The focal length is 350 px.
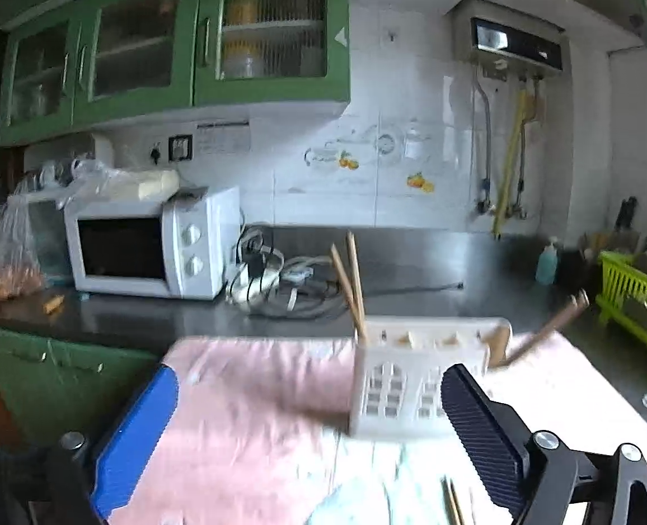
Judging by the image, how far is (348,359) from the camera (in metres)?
0.563

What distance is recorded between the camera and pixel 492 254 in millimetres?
1139

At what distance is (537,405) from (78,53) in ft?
4.161

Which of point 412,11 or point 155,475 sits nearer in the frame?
point 155,475

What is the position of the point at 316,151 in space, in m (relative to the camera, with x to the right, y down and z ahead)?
(-0.020, -0.349, 1.049)

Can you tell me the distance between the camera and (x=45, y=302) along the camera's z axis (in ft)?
2.332

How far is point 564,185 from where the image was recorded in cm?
95.8

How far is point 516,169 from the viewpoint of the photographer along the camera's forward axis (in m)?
1.042

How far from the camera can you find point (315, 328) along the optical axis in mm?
699

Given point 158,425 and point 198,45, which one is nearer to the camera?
point 158,425

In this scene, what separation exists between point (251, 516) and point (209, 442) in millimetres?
120

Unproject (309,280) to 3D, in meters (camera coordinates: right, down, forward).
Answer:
(-0.038, 0.051, 0.951)

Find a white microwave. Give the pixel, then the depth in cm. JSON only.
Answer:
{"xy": [150, 245], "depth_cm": 74.9}

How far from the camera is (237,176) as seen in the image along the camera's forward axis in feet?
3.476

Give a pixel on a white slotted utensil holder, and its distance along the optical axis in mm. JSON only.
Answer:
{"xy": [418, 379], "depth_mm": 348}

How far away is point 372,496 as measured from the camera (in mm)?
300

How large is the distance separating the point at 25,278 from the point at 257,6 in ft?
3.235

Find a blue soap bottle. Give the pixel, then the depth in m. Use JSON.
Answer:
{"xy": [547, 261], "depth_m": 0.980}

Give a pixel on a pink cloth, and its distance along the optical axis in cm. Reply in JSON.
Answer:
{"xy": [239, 413], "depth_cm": 42.0}

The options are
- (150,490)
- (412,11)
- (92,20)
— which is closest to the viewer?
(150,490)

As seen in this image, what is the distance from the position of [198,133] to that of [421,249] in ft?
2.728
